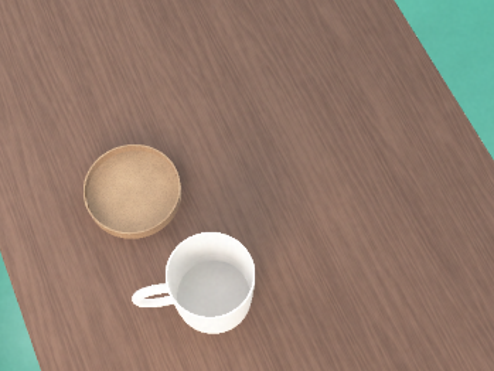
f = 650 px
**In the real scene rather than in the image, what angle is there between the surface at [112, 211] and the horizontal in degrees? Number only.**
0

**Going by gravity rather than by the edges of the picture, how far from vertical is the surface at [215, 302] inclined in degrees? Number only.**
90

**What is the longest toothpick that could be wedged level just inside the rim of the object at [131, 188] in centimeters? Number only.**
11.3

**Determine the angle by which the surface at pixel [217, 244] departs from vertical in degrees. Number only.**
1

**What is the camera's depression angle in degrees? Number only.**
66

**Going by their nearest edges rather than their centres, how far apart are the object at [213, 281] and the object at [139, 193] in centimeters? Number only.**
6.0

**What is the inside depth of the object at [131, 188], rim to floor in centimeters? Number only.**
1.3

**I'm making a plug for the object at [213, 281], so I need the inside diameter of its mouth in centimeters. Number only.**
8.9

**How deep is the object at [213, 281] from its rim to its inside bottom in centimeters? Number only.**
9.1

